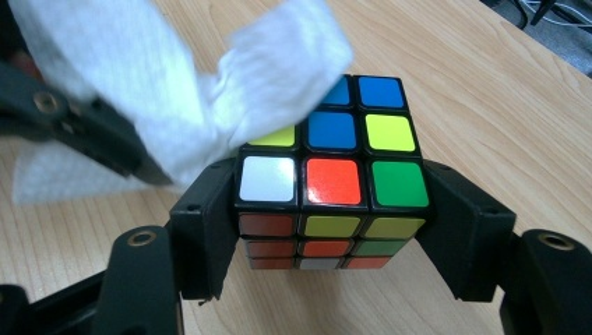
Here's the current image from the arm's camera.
Question: will need to grip the multicoloured plastic puzzle cube at [333, 183], how wide is it
Use inches. Roughly is fine. Just the number.
Answer: 2

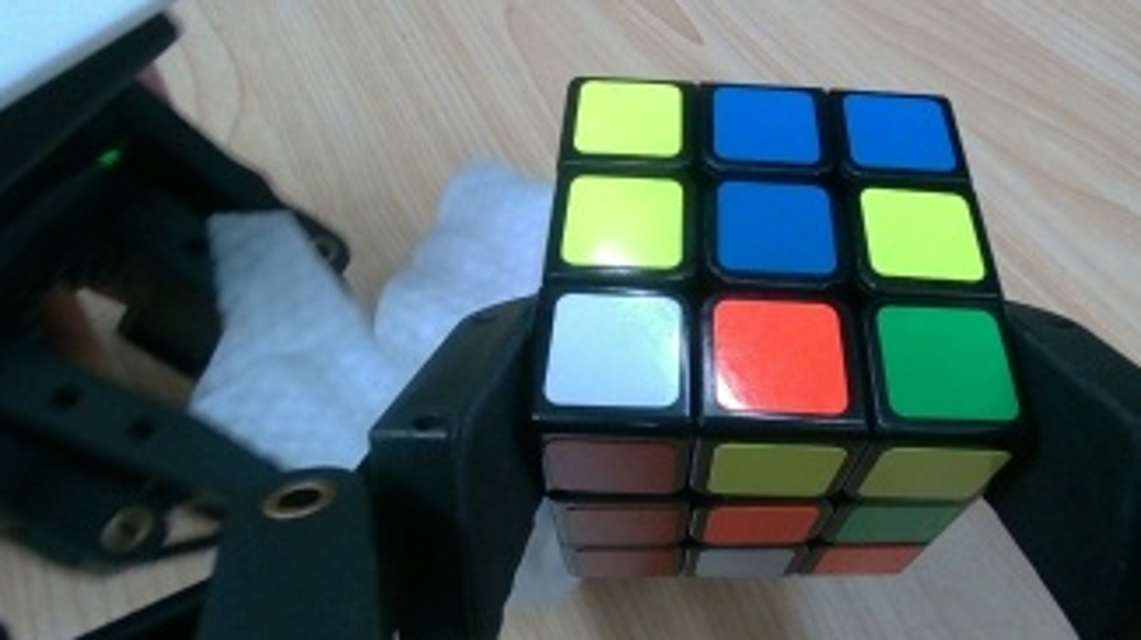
Question: will need to grip the scrambled puzzle cube at [768, 330], how wide is it
Use inches. Roughly is fine. Just the number.
Answer: 2

